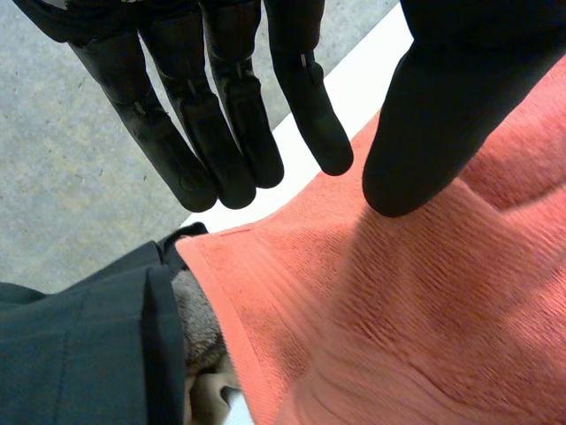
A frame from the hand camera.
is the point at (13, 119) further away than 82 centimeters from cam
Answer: No
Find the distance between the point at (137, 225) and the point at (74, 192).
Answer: Around 10.7 centimeters.
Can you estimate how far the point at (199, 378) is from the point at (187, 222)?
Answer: Close to 43.3 centimeters.
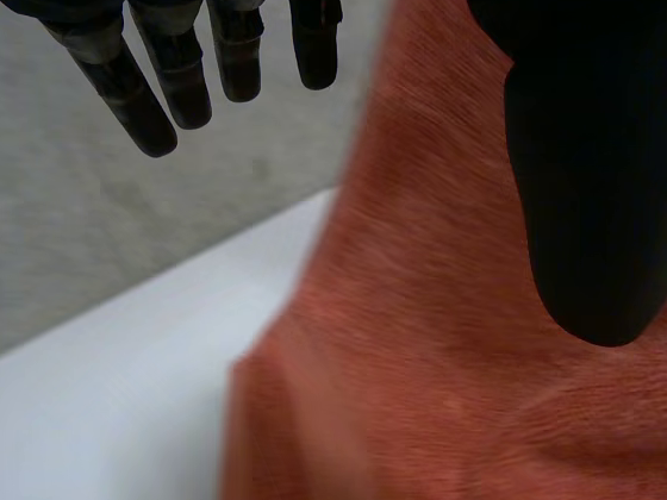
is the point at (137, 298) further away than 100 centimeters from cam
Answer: No
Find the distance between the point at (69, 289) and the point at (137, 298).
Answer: Around 7.7 centimeters.
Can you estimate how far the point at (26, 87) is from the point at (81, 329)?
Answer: Close to 25.6 centimeters.
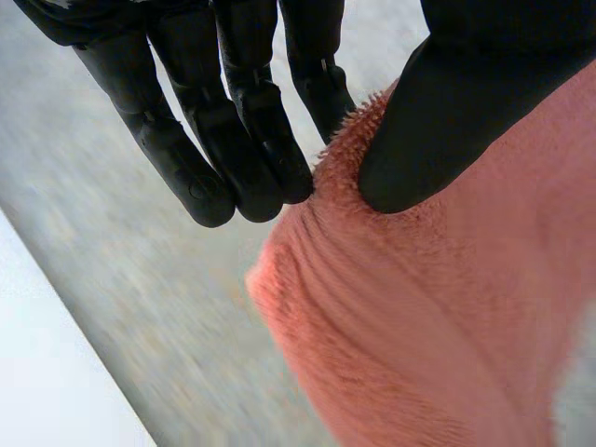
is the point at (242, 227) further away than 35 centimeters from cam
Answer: Yes
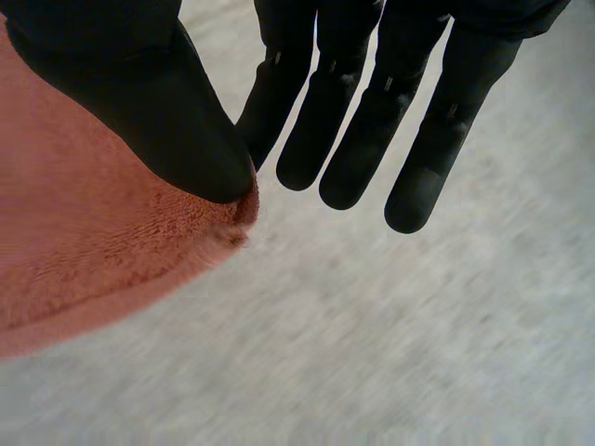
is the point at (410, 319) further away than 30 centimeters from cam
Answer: Yes
